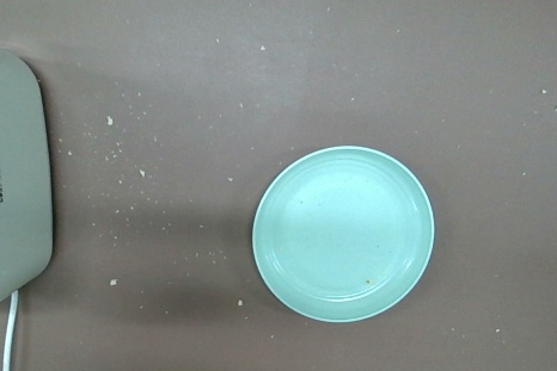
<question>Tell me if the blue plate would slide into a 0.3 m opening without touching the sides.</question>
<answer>Yes.</answer>
